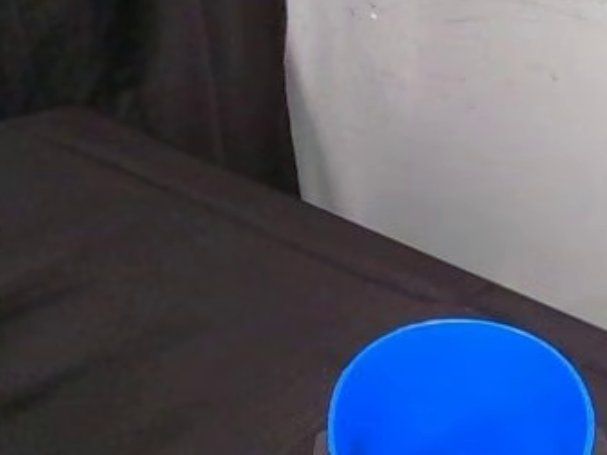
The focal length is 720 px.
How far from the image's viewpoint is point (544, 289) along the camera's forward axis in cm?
77.3

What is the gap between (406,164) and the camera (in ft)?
2.85

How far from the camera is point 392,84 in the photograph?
0.84m

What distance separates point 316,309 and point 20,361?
7.04 inches

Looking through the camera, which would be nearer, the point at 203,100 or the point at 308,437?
the point at 308,437

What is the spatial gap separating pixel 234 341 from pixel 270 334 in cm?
2.2

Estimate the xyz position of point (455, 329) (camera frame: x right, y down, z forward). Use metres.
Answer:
(0.037, 0.025, 0.172)

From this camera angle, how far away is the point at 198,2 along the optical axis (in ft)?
2.77

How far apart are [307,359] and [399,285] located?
8.9 centimetres

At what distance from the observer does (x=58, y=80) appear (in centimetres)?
82.7

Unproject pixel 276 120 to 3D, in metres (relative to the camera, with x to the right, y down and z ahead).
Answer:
(-0.029, -0.123, 0.841)

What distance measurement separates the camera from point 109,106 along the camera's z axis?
872 millimetres

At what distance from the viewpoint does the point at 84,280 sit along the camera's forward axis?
0.53m

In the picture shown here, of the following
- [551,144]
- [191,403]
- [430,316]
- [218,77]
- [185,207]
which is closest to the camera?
[191,403]

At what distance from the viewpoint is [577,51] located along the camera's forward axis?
0.63 meters

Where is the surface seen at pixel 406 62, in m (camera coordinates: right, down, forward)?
(0.117, -0.187, 0.803)

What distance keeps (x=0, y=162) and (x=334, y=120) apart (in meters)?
0.40

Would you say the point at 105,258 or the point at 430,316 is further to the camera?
the point at 105,258

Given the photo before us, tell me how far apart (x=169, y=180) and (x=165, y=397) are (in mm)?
283

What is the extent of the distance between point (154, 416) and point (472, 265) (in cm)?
53.8

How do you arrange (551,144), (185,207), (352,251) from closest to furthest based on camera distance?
(352,251)
(185,207)
(551,144)

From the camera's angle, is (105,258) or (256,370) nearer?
(256,370)

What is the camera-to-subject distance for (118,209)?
2.021 ft
